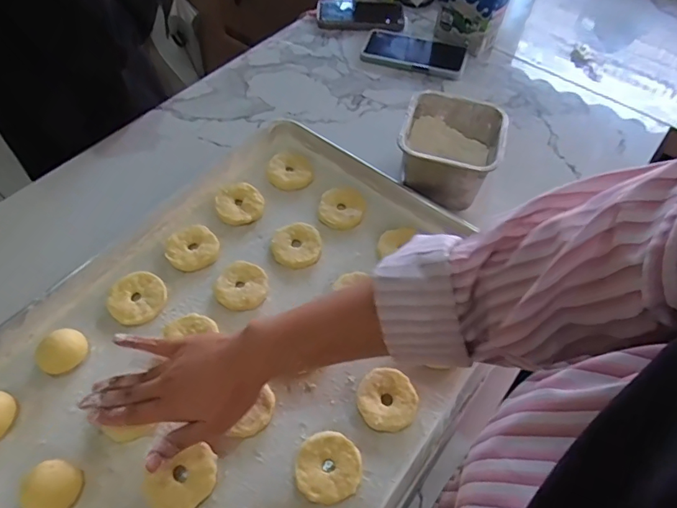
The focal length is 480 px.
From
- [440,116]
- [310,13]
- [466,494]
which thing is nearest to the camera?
[466,494]

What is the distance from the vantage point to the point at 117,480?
418 millimetres

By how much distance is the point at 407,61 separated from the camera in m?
0.77

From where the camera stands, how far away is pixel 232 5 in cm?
116.2

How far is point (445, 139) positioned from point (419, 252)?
29.4 cm

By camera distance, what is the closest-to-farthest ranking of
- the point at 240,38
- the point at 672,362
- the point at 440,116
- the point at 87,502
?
the point at 672,362
the point at 87,502
the point at 440,116
the point at 240,38

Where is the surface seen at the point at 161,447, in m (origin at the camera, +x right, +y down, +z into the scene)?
(-0.142, 0.155, 0.380)

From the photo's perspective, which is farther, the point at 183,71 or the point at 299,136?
the point at 183,71

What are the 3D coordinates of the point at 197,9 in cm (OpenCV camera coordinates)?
(-37.1, -64.2, 124.9)

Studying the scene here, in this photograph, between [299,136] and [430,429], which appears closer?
[430,429]

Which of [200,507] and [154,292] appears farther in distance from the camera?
[154,292]

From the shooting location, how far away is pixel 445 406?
18.11 inches

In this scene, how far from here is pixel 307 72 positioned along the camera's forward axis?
75.9cm

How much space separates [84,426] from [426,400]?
0.32 metres

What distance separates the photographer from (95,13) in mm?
487

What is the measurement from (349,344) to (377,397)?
0.10 m

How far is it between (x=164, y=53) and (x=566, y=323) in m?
1.46

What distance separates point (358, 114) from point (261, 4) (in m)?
0.58

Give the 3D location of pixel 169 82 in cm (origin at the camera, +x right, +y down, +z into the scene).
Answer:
(-53.1, -53.9, 149.7)

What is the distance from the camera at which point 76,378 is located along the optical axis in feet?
1.53

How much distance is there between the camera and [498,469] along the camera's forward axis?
230 millimetres

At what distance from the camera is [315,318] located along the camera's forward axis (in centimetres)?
37.6

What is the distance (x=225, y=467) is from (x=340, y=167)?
375 millimetres
